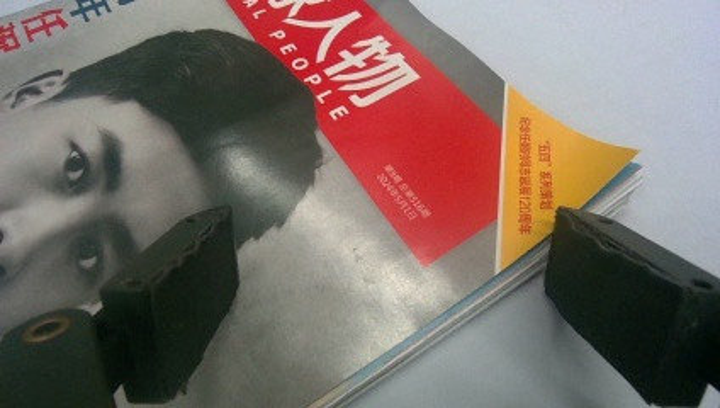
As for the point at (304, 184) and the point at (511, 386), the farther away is the point at (304, 184).
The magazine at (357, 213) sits 4.4 inches from the camera.
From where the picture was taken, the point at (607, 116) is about 5.1 inches away.
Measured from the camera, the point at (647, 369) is 2.4 inches away.
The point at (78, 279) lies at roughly 3.9 inches from the camera.
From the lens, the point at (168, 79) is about 5.5 inches away.
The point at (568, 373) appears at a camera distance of 3.6 inches.
